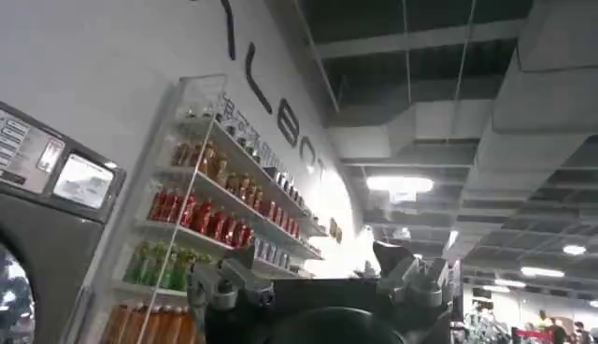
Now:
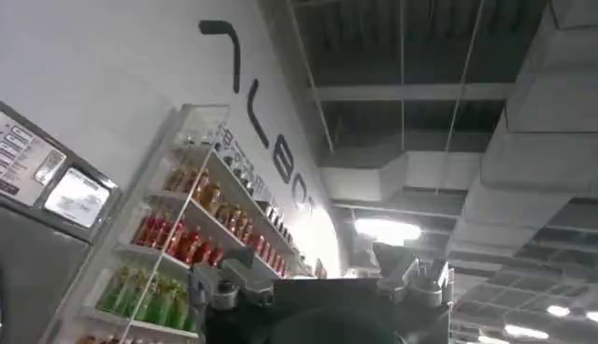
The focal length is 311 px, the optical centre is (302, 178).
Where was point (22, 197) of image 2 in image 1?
[31, 186]
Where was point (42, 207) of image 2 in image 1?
[51, 194]
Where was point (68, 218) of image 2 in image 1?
[78, 201]
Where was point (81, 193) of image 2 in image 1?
[86, 176]
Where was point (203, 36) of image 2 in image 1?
[191, 3]
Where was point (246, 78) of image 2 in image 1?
[241, 43]
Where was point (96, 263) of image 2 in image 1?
[118, 240]
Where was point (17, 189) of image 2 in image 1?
[24, 179]
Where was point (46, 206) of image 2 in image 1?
[54, 192]
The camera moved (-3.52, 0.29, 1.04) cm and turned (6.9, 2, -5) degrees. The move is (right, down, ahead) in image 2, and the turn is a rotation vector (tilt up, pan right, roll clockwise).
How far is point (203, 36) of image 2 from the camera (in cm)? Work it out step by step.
Same point in image 1: (191, 3)
Lens distortion: small
With the camera's turn undone = (191, 3) rotated by (-6.9, -2, 5) degrees = (199, 39)
Shift in x = 199 - 203 = -4 px, too small to triangulate
Depth ≈ 234.3 cm
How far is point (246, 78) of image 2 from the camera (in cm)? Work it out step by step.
Same point in image 1: (241, 43)
Lens distortion: small
With the camera's turn undone = (241, 43) rotated by (-6.9, -2, 5) degrees = (243, 80)
Shift in x = 243 - 246 = -3 px, too small to triangulate
Depth ≈ 298.5 cm
